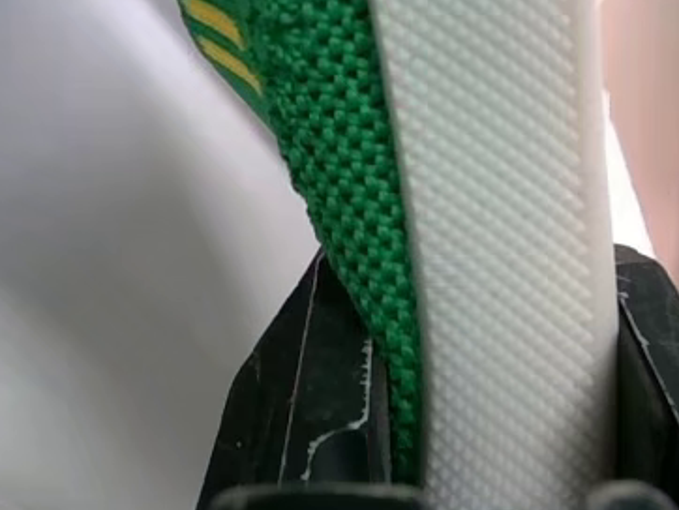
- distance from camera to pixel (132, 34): 13.9 cm
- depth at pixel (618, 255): 7.9 cm
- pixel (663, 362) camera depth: 6.3 cm
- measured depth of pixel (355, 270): 6.7 cm
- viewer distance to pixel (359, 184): 6.5 cm
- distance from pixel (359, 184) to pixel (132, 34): 9.2 cm
